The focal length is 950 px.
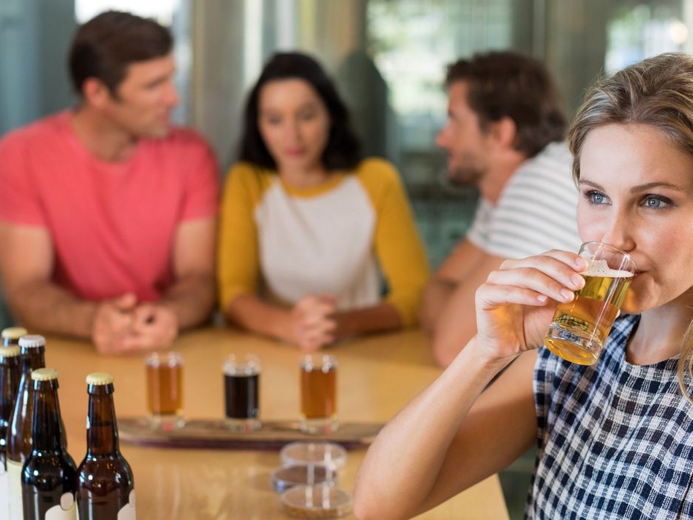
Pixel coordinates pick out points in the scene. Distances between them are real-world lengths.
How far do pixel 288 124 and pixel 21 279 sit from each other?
858 mm

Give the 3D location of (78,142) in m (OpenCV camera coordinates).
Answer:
(-0.78, -0.34, 2.77)

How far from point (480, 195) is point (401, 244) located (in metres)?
1.03

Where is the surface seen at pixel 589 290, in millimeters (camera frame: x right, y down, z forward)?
(288, 36, 1131)

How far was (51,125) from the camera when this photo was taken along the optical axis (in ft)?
9.14

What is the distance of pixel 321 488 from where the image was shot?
4.81 ft

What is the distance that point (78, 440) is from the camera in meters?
1.68

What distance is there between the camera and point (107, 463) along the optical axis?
1.11 metres

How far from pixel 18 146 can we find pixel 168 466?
147cm

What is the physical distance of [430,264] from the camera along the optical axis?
384cm

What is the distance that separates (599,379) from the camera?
133 centimetres

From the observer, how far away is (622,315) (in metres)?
1.37

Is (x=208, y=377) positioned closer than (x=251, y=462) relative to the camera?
No

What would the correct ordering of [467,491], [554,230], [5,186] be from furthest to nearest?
[5,186]
[554,230]
[467,491]

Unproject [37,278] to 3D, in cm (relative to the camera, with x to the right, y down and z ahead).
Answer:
(-86, 5, 266)

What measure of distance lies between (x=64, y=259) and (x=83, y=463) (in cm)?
179

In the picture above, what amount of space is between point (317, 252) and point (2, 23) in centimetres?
137

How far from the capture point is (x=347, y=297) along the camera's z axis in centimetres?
291

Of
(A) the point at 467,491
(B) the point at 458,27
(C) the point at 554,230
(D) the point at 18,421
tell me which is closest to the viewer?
(D) the point at 18,421

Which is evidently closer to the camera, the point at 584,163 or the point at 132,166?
the point at 584,163

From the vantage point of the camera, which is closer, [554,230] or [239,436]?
[239,436]

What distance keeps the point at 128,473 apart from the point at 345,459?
1.74ft

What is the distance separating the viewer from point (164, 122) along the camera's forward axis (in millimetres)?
2775
